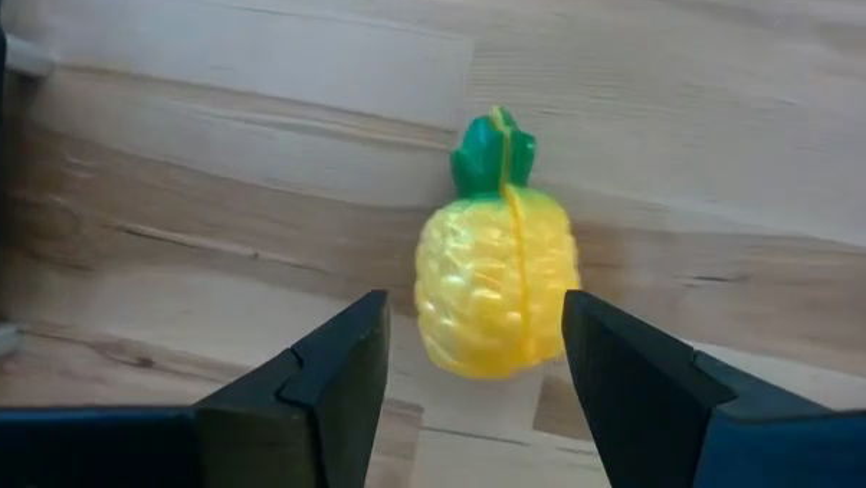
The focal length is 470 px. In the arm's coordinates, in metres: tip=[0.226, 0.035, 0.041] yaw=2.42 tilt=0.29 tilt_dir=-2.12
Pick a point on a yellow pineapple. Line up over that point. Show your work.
Yellow pineapple: pixel (498, 282)
Going straight down, the gripper lands at: (485, 304)
Gap right in the image ≈ 0.003 m
Gap up in the image ≈ 0.005 m
Image right, in the arm's axes = (cos(yaw), sin(yaw)) = (cos(2.42), sin(2.42)) = (-0.751, 0.661)
Image up, in the arm's axes = (-sin(yaw), cos(yaw)) = (-0.661, -0.751)
Move = gap right × image right + gap up × image up = 0.003 × (-0.751, 0.661) + 0.005 × (-0.661, -0.751) = (-0.006, -0.002) m
Goal = tip + move = (0.226, 0.035) + (-0.006, -0.002) = (0.220, 0.033) m
Length of the move = √((-0.006)² + (-0.002)²) = 0.006 m
Lined up before moving (within 0.02 m)? 0.006 < 0.02, so yes
